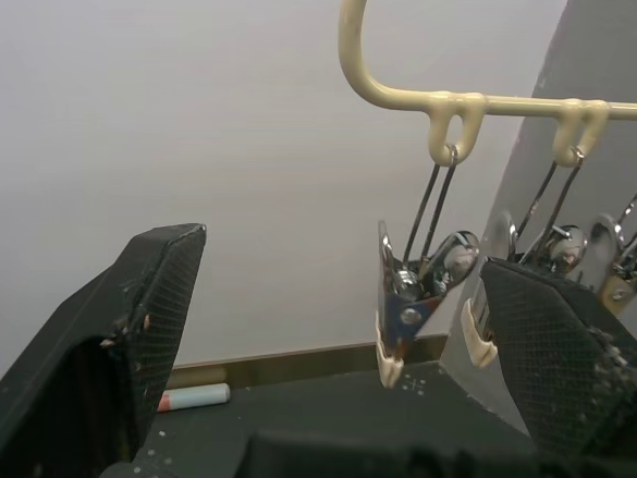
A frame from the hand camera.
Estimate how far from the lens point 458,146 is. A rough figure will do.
~19 centimetres
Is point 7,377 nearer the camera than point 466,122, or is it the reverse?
point 7,377
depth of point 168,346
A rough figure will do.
~8 centimetres
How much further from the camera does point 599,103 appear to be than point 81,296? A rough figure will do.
~16 centimetres
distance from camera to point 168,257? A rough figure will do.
~8 centimetres
